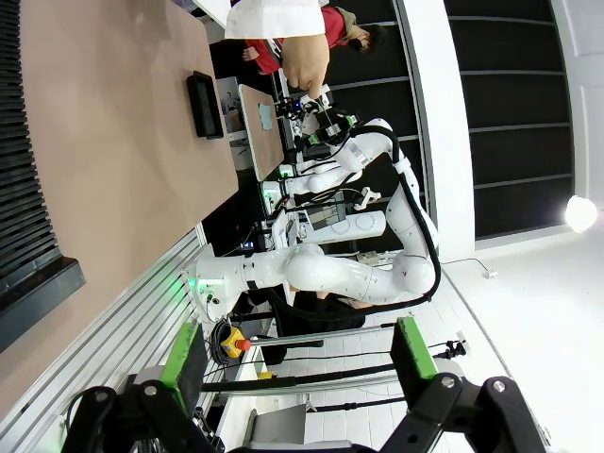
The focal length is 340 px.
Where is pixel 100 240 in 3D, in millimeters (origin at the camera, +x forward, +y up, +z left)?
(425, -12, 283)

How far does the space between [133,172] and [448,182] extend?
15.392 feet

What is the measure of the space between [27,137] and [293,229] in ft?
7.936

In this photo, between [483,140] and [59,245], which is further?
[483,140]

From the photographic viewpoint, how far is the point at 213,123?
3.089 ft

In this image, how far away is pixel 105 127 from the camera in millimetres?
457

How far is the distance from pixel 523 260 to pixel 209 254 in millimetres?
4877

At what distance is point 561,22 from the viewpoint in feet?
11.573

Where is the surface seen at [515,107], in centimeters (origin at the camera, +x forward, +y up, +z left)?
(424.9, 189.5, -326.0)

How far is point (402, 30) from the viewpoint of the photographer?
4.048 metres

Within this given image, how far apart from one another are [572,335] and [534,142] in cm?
316.1

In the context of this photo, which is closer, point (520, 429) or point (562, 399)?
point (520, 429)

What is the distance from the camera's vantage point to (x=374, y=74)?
434.0cm

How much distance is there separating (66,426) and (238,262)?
682mm

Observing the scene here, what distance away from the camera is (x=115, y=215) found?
471 millimetres

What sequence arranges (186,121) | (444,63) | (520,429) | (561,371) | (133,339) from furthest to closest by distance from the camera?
(444,63)
(561,371)
(186,121)
(133,339)
(520,429)

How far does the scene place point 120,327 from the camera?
2.082ft

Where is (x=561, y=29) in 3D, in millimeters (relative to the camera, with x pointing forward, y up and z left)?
(3616, 3254, -4183)

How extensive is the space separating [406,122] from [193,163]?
4361mm

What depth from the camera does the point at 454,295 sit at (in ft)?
13.239

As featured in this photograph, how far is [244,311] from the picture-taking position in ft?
9.240

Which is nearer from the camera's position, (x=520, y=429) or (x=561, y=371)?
(x=520, y=429)

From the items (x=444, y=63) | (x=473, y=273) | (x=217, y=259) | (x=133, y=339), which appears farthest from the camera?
(x=473, y=273)
